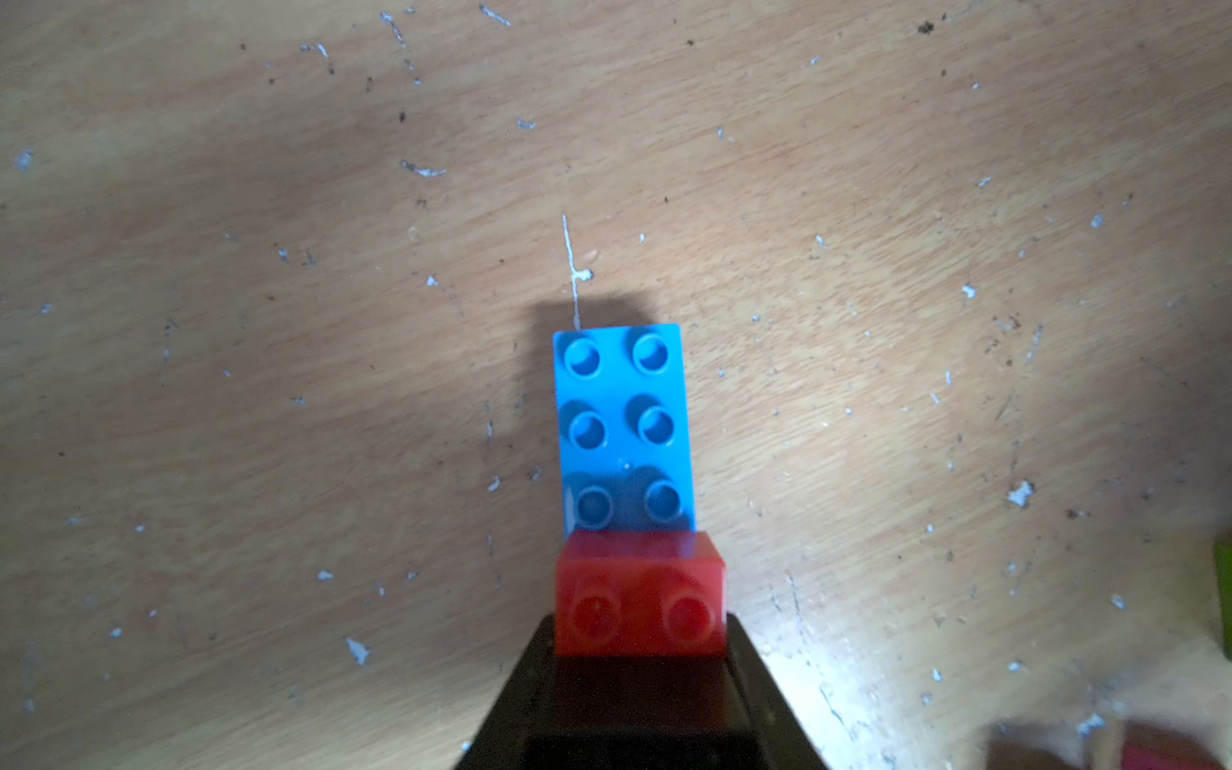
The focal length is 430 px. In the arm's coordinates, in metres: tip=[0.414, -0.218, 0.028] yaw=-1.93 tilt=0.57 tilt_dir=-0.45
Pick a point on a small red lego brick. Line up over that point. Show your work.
Small red lego brick: pixel (639, 584)
Where the gripper would land: (630, 633)
Error right in the image ≈ 0.001 m
Error up in the image ≈ 0.014 m
Image right, in the arm's axes = (cos(yaw), sin(yaw)) = (cos(-1.93), sin(-1.93)) = (-0.352, -0.936)
Image up, in the arm's axes = (-sin(yaw), cos(yaw)) = (0.936, -0.352)
Move = error right · image right + error up · image up = 0.001 · (-0.352, -0.936) + 0.014 · (0.936, -0.352) = (0.013, -0.006) m
Target = tip + move = (0.414, -0.218) + (0.013, -0.006) = (0.427, -0.224) m
Distance to move = √(0.013² + (-0.006)²) = 0.014 m
Lined up to begin with (within 0.02 m)? 0.014 < 0.02, so yes
